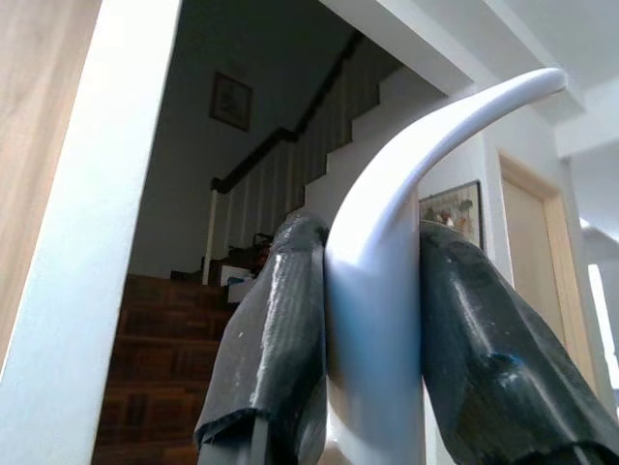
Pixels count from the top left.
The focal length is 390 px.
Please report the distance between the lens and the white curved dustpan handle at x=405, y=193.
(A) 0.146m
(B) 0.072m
(B)
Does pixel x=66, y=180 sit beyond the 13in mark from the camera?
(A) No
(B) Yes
(B)
